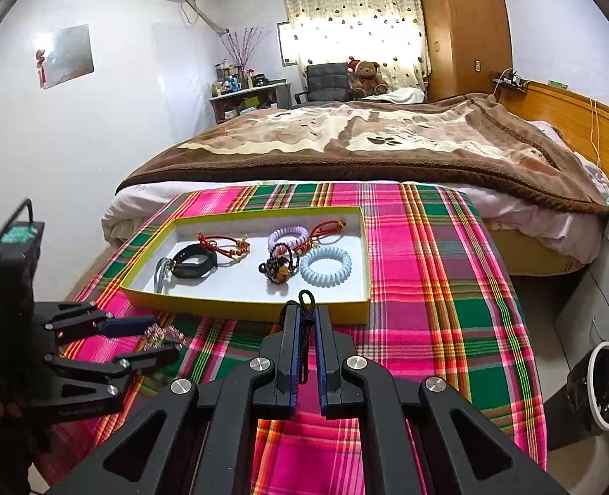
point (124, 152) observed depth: 130.0 centimetres.
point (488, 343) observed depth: 16.9 centimetres.
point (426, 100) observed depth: 192.9 centimetres.
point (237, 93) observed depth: 214.2 centimetres.
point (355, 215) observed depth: 31.2 centimetres.
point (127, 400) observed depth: 16.2 centimetres.
